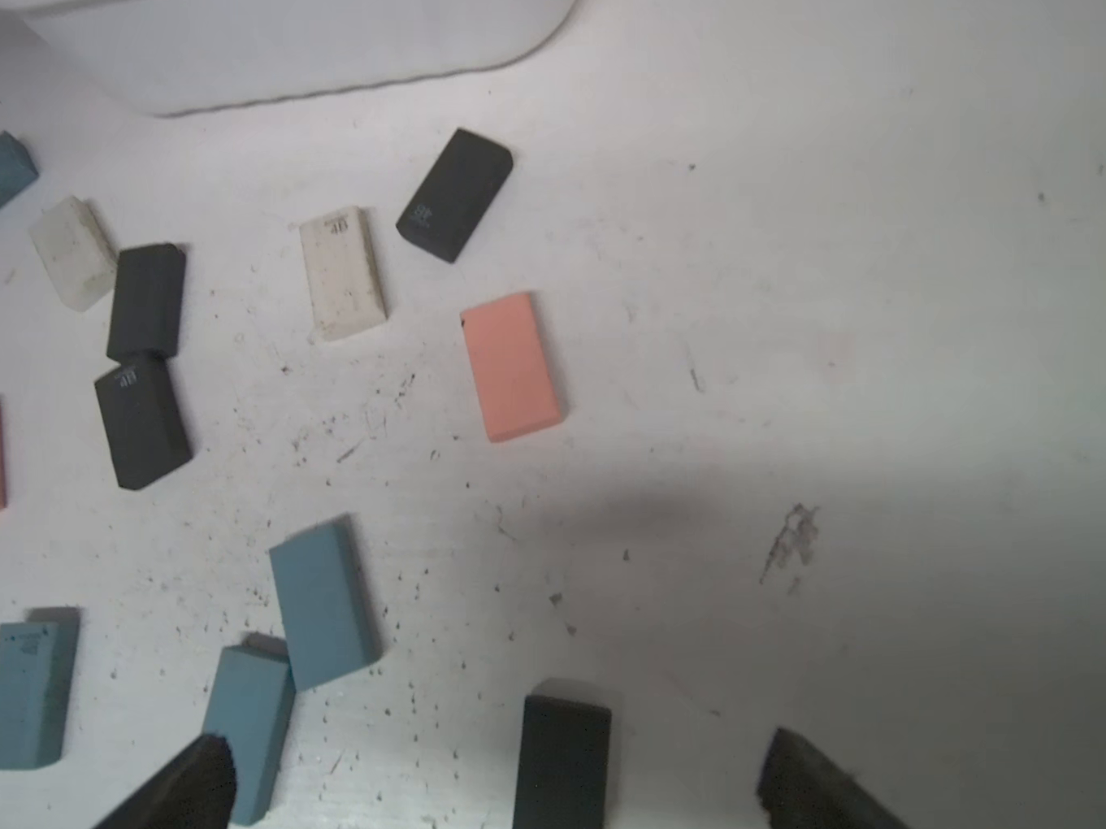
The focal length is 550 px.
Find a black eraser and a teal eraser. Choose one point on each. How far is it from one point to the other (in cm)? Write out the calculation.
Black eraser: pixel (472, 166), depth: about 20.6 cm
Teal eraser: pixel (23, 714), depth: about 18.6 cm
Difference in the image plane: about 23.9 cm
Depth difference = 20.6 - 18.6 = 2.0 cm
Straight-line distance = sqrt(difference in the image plane^2 + depth difference^2) = sqrt(23.9^2 + 2.0^2) = 24.0 cm
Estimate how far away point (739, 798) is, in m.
0.152
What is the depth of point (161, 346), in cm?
21.4
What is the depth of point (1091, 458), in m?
0.155
